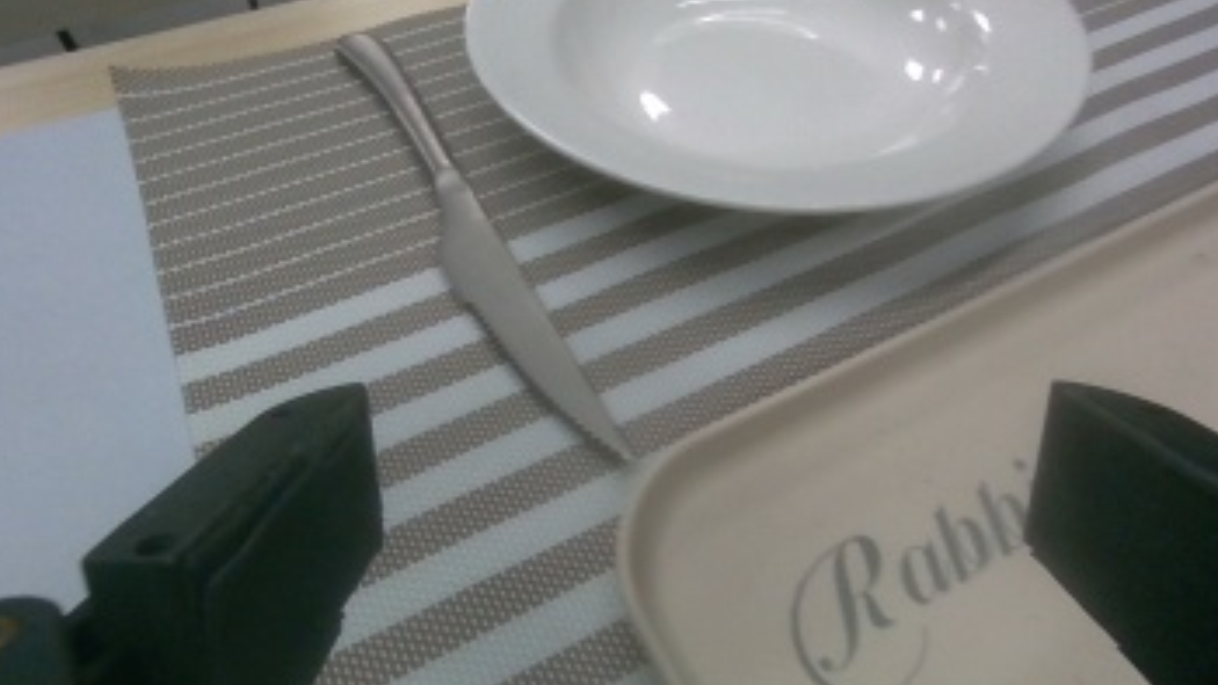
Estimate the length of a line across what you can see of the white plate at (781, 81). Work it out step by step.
True size ≈ 18.8 cm
Edges: (485, 81), (1084, 81)
Size in the image = 1084 - 485 = 599 px
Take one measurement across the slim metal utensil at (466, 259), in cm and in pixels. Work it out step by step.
True size ≈ 1.9 cm
Edges: (447, 272), (500, 239)
Size in the image = √((500 - 447)² + (272 - 239)²) = 62 px
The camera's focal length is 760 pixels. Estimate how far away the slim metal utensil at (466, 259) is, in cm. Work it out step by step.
Distance from the camera = focal length · true size / size in the image = 760 · 1.9 / 62 = 23.3 cm
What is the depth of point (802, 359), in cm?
21.2
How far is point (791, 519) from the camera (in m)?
0.18
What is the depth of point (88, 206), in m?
0.25
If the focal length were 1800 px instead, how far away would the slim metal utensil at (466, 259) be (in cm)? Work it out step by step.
Distance from the camera = focal length · true size / size in the image = 1800 · 1.9 / 62 = 55.2 cm
